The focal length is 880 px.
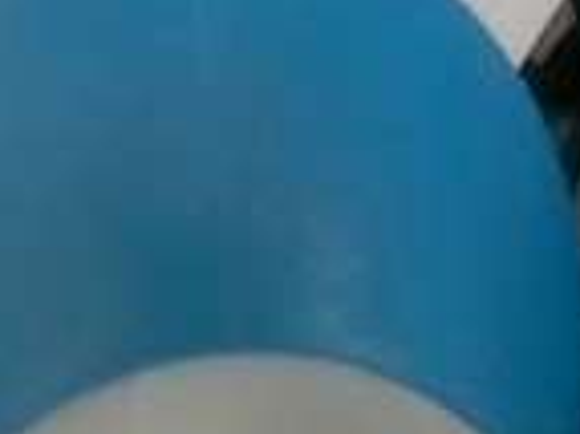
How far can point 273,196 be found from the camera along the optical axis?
7.6cm

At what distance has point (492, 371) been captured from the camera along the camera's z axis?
0.082 meters

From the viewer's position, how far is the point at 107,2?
80 millimetres

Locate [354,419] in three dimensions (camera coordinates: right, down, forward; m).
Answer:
(0.004, 0.014, 0.065)

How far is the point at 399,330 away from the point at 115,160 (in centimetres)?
2.8

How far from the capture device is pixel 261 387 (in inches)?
2.63

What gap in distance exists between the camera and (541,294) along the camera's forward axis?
0.088 meters

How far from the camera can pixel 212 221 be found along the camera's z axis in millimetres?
74

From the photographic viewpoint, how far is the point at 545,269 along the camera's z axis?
0.089 m

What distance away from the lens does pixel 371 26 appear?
8.6 centimetres

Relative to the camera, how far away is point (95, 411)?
0.066m

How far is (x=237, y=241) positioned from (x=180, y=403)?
0.050 ft

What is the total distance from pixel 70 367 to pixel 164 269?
0.036 ft

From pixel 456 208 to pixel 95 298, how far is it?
3.3cm

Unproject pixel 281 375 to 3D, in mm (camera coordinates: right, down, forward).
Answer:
(-1, 12, 68)

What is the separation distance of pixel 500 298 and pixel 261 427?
0.098 feet

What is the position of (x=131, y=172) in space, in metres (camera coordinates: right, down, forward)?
(-0.014, -0.004, 0.075)
